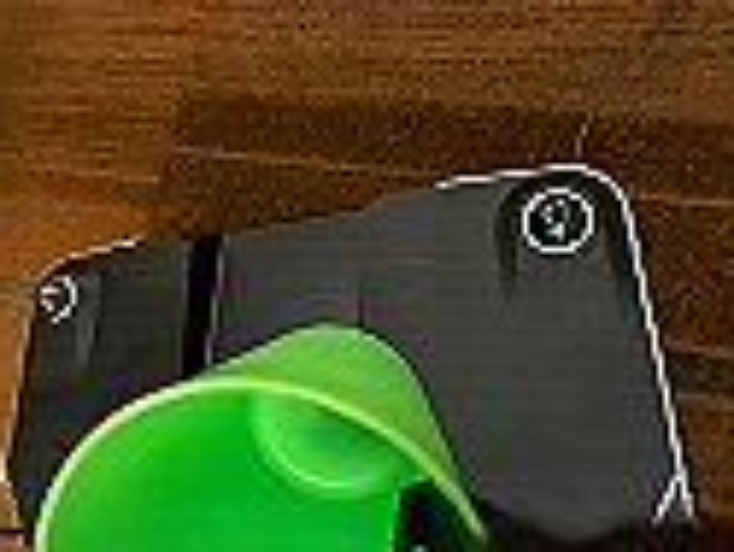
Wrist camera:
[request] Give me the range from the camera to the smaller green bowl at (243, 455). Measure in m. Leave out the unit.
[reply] 0.171
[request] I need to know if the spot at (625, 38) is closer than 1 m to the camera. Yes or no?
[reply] Yes.
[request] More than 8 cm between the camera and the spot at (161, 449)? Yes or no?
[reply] Yes.
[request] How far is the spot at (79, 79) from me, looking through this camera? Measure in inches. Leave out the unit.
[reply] 40.8
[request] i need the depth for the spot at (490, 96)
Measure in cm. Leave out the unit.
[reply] 74.0
